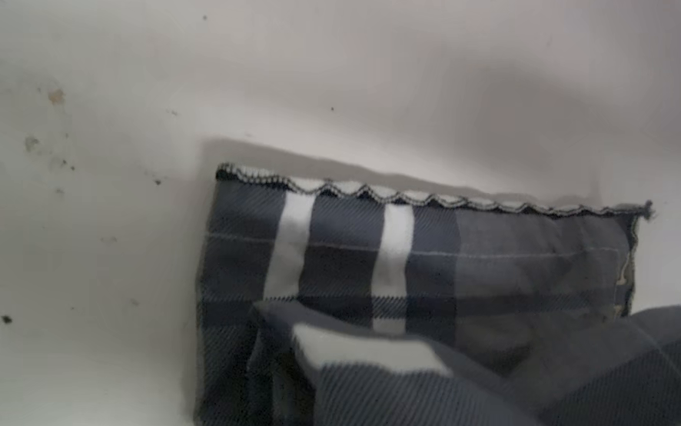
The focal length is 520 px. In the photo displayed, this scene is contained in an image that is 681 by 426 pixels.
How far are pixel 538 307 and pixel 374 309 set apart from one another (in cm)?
8.7

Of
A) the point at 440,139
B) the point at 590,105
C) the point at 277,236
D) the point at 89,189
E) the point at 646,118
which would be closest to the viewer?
the point at 89,189

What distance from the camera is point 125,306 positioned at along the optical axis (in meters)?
0.145

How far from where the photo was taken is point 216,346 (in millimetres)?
157

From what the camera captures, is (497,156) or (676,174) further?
(676,174)

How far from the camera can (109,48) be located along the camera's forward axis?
0.484ft

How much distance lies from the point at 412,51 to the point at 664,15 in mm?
188

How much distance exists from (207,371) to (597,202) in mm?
206

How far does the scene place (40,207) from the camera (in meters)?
0.135

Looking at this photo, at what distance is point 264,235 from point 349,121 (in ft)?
0.172

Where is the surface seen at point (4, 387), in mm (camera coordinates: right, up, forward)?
(-89, -43, 127)

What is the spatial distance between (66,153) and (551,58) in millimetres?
217

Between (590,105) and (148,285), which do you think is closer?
(148,285)

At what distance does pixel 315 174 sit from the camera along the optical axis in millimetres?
182

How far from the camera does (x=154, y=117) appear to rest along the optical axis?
0.503 ft

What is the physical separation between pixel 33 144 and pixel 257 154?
0.220ft

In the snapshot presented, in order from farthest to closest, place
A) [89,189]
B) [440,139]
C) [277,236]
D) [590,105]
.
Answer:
1. [590,105]
2. [440,139]
3. [277,236]
4. [89,189]

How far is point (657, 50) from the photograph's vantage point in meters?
0.306

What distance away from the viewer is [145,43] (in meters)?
0.154

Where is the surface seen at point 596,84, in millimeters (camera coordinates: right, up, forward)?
(126, 60, 273)

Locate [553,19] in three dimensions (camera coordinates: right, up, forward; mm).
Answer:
(100, 86, 259)

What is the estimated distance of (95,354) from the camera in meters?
0.140

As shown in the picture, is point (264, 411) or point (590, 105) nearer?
point (264, 411)
